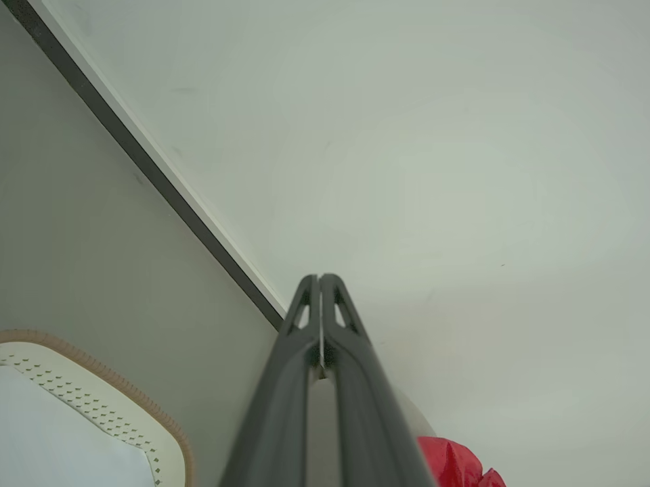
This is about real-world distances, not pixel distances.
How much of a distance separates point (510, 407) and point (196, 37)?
4.226 feet

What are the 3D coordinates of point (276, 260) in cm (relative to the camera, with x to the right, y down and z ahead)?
(-11.6, 4.0, 79.2)

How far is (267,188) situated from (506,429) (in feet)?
3.775

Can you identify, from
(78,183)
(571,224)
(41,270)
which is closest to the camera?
(41,270)

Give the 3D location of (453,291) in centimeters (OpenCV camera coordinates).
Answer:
(30.7, 11.5, 79.3)

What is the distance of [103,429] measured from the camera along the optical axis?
379 millimetres

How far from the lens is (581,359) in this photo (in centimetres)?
88.3

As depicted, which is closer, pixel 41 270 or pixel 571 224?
pixel 41 270

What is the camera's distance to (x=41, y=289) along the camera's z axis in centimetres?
43.7

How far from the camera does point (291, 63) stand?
554 millimetres

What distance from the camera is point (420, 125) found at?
1.944ft

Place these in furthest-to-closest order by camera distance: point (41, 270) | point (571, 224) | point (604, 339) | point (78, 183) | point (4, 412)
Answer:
point (604, 339)
point (571, 224)
point (78, 183)
point (41, 270)
point (4, 412)

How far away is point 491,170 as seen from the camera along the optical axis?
0.625 metres

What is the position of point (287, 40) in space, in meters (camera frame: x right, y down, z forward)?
(-0.060, -0.327, 0.536)

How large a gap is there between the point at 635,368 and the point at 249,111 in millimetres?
1186

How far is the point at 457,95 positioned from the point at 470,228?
27.0 centimetres

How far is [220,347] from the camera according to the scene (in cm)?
70.4

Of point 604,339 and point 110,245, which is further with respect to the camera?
point 604,339

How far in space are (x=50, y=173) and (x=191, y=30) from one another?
32.8cm

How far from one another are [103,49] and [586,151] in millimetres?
868

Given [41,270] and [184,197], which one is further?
[184,197]

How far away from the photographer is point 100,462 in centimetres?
37.0

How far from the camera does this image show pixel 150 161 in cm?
66.7
